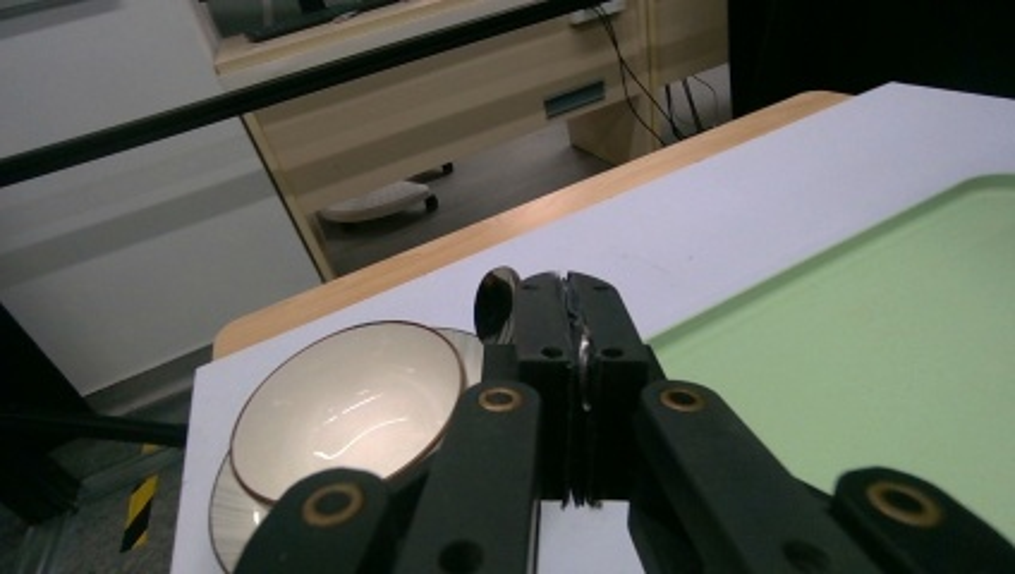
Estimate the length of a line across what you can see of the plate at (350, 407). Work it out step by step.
True size ~ 11.4 cm
Edge pixels: (233, 430), (462, 383)
Size in pixels = sqrt((462 - 233)**2 + (430 - 383)**2) = 234 px
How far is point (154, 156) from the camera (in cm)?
117.4
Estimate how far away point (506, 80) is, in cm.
146.3
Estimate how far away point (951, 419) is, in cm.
25.5
